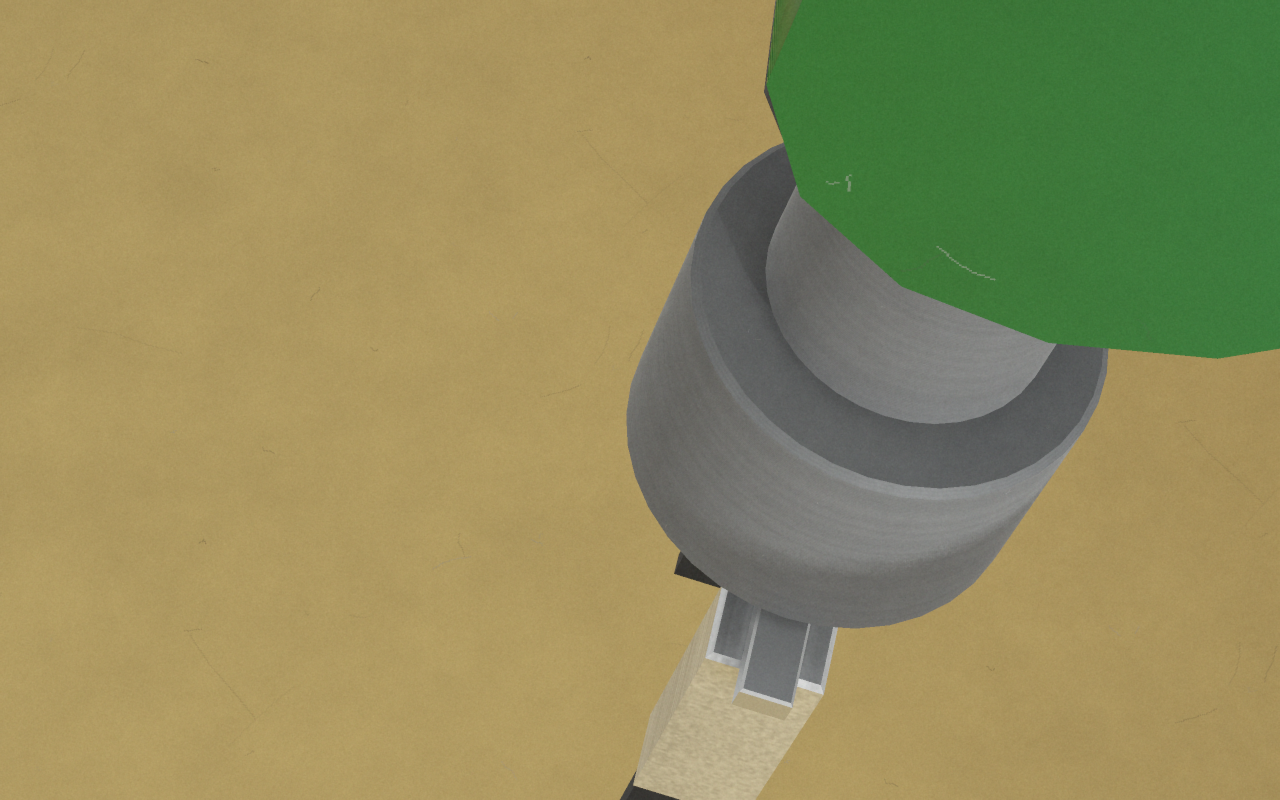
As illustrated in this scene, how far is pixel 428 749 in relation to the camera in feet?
5.419

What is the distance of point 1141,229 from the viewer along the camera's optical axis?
0.411m

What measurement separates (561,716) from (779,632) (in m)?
1.122

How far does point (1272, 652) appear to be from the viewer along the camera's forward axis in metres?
1.677

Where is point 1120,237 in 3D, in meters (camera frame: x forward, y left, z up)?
(0.413, -0.060, 0.020)

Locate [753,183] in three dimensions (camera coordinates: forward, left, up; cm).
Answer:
(53.2, -1.8, 3.5)

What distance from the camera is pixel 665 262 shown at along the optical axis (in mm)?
1814

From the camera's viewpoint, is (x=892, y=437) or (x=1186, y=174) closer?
(x=1186, y=174)

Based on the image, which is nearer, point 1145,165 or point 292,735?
point 1145,165

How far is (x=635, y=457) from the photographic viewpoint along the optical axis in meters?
0.553

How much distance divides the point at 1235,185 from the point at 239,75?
5.007 ft

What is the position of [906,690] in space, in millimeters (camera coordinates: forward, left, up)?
(1667, -134, -146)

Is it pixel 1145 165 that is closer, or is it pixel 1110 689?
pixel 1145 165

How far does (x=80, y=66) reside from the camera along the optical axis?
1894mm

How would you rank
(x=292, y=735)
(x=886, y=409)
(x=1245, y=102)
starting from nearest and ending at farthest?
(x=1245, y=102)
(x=886, y=409)
(x=292, y=735)

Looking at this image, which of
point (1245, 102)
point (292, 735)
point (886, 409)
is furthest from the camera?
point (292, 735)

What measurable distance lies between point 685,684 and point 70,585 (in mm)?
1181

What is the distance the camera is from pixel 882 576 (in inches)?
20.99

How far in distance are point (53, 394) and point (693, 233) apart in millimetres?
358

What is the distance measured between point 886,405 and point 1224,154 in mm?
121

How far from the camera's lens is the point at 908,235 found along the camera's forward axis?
1.370 feet

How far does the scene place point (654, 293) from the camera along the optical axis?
5.915 ft
